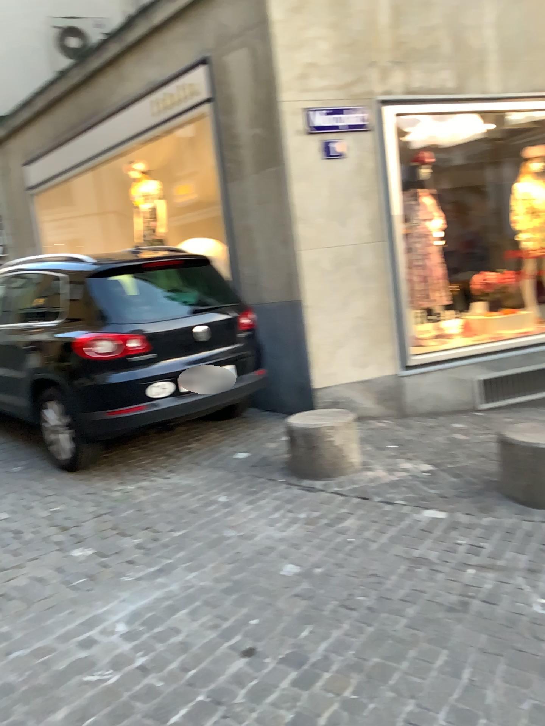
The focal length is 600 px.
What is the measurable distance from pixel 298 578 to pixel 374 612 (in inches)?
17.3

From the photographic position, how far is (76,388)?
14.5 ft

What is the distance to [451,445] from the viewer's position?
467 centimetres

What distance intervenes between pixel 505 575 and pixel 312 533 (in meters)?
1.01

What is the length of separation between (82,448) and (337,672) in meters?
3.02

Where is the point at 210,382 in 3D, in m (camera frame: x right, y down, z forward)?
(-0.47, 0.22, 4.68)

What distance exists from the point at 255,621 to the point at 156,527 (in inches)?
45.0

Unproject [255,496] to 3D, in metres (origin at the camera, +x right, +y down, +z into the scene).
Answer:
(-0.10, 0.91, 3.90)

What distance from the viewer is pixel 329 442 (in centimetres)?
410

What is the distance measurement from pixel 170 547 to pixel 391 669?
1437 mm

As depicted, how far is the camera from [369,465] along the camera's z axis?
4359mm

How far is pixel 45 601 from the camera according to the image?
275cm

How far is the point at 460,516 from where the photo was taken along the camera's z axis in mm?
3445

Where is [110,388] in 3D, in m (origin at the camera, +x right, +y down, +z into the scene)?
(-1.16, 0.24, 4.38)

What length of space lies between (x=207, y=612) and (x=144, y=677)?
0.46 metres

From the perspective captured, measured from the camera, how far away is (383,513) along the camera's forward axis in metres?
3.55

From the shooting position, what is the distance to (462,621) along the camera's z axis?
8.07 ft

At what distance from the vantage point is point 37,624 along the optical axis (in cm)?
257
